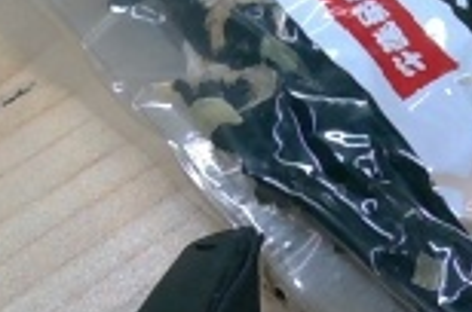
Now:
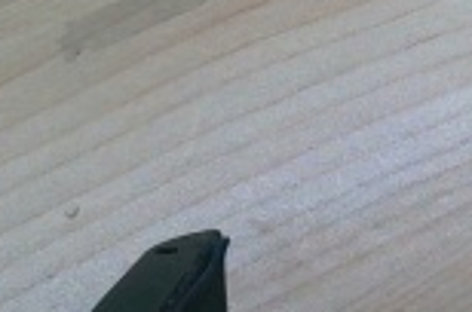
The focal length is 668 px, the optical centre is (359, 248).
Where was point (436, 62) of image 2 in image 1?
[104, 191]
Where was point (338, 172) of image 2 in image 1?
out of view
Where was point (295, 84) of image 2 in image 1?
out of view
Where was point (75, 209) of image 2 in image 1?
out of view
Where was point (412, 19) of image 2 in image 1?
[72, 141]
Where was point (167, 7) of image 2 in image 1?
out of view
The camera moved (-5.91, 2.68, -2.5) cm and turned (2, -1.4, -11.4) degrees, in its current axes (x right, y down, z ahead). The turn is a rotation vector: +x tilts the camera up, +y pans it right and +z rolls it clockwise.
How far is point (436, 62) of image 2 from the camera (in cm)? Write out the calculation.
In image 1: (104, 191)
Lens distortion: small
With the camera's turn undone = (104, 191) rotated by (-2, 1.4, 11.4) degrees = (137, 168)
Parallax in x = 137 - 436 = -299 px
Pixels from centre = 137 - 359 = -222 px
Depth = (focal length * move right - pixels from centre * move ahead) / parallax = (668 * (-5.91) - (-222) * (-2.5)) / (-299) = (-3947.88 - 555) / (-299) = -4502.88 / (-299) = 15.1 cm
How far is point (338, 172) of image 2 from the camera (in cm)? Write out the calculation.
In image 1: out of view, so can't triangulate
Depth by eye: about 13.8 cm
